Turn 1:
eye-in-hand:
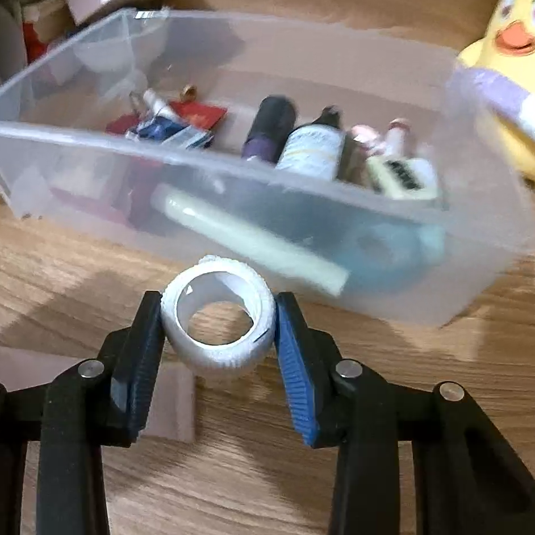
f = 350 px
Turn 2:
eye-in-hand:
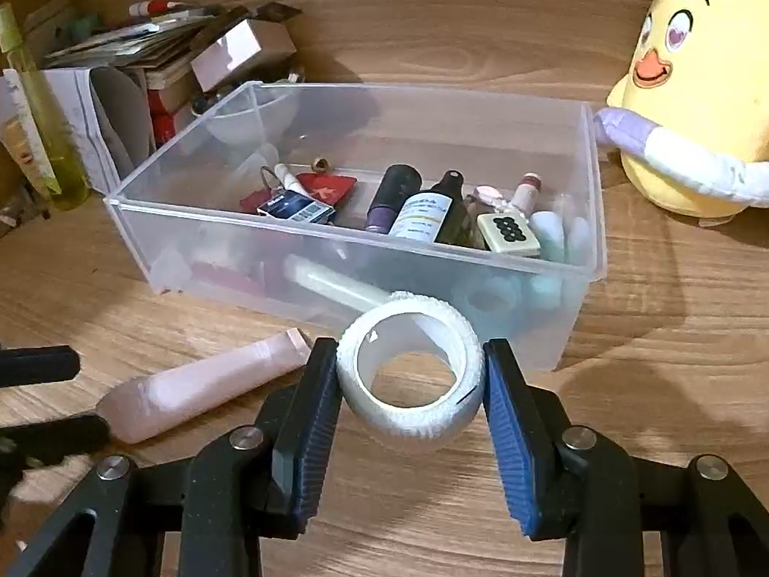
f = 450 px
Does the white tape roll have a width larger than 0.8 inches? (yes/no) yes
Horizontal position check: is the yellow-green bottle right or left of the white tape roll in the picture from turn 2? left
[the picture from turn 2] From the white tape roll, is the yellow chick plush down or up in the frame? up
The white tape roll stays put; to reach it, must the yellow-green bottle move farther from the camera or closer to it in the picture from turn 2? closer
